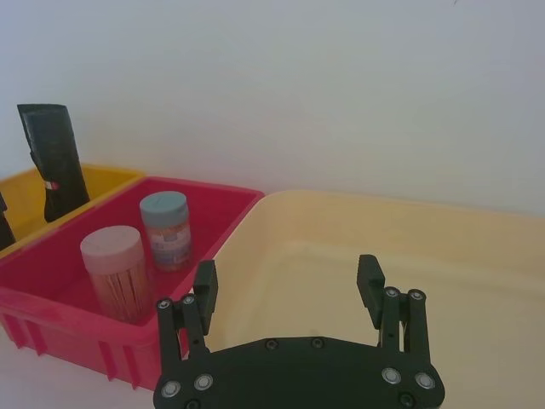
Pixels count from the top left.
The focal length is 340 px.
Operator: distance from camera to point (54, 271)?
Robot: About 32.9 cm
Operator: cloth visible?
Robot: No
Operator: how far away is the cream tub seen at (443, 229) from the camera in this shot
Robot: About 37.1 cm
